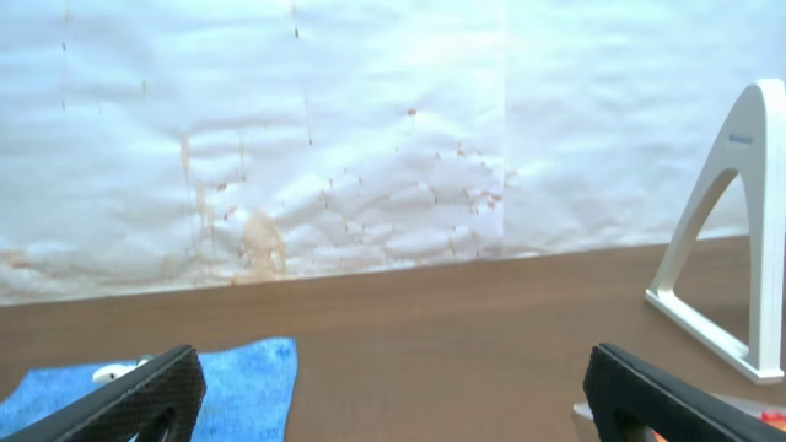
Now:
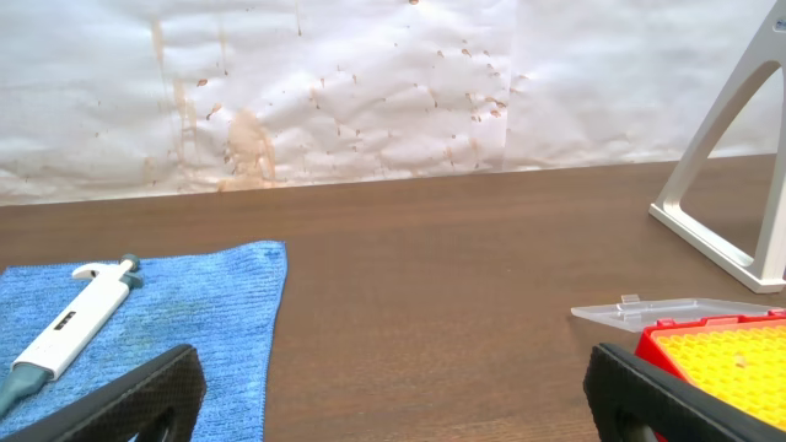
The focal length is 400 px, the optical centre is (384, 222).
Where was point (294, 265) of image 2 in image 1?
[303, 363]
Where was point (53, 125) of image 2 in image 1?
[84, 228]
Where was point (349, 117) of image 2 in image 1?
[355, 213]
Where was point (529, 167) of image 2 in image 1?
[528, 253]
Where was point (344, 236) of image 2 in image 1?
[352, 330]
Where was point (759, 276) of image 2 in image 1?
[756, 367]
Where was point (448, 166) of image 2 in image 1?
[450, 255]
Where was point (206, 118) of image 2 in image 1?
[224, 218]
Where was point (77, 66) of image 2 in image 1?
[112, 177]
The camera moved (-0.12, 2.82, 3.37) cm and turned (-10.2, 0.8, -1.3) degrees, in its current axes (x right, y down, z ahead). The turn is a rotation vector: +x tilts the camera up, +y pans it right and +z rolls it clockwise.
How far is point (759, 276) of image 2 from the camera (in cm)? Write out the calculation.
Match in image 1: (756, 367)
Lens distortion: small
Corrected for the turn = (756, 367) rotated by (10.2, -0.8, 1.3) degrees = (726, 297)
Shift in x = 726 - 759 = -33 px
Pixels from centre = 726 - 384 = 342 px
Depth = (focal length * move right - pixels from centre * move ahead) / shift = (400 * (-0.12) - 342 * 3.37) / (-33) = (-48 - 1152.54) / (-33) = -1200.54 / (-33) = 36.4 cm
